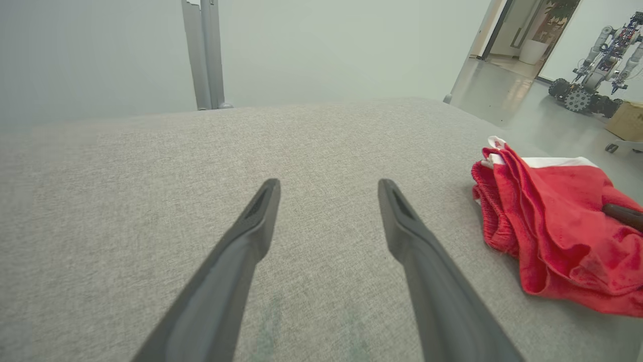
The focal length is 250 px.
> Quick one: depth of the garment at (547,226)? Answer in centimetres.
Approx. 18.6 centimeters.
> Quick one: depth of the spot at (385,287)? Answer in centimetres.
Approx. 16.9 centimeters.
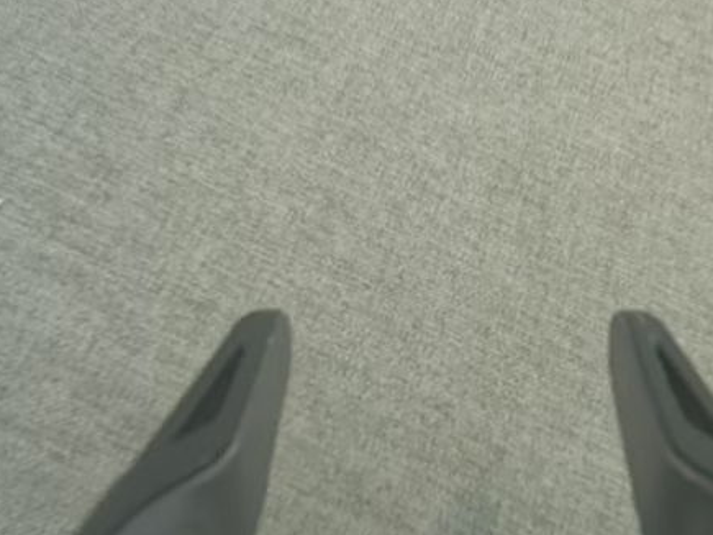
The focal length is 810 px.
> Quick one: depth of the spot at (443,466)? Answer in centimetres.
Approx. 13.6 centimeters.
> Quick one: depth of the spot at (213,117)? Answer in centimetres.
Approx. 16.3 centimeters.
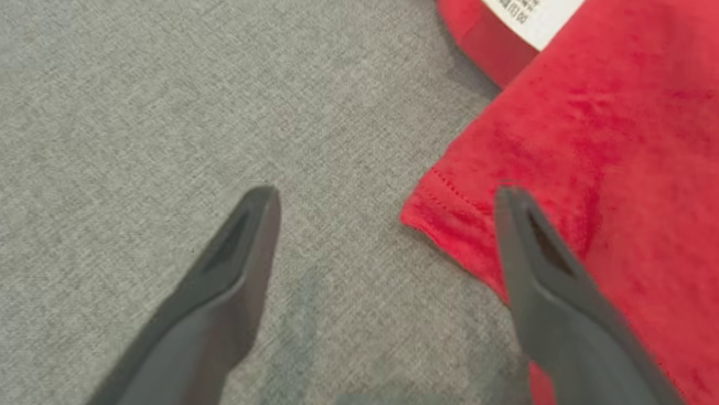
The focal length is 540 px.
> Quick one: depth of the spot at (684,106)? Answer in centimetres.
Approx. 12.0 centimeters.
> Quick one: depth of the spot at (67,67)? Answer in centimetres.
Approx. 19.0 centimeters.
